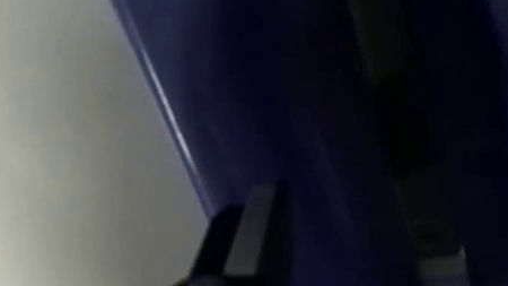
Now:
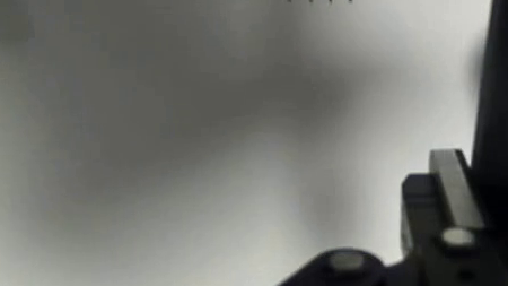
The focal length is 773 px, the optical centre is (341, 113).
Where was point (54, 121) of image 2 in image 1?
out of view
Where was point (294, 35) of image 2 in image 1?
out of view
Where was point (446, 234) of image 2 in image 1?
on the gripper
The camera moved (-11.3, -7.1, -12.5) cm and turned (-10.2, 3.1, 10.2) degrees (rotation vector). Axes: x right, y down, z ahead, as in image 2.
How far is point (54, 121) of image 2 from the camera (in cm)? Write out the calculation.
Same point in image 1: out of view, so can't triangulate
Depth ≈ 28.5 cm
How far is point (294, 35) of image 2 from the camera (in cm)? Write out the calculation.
Same point in image 1: out of view, so can't triangulate
Depth ≈ 26.5 cm
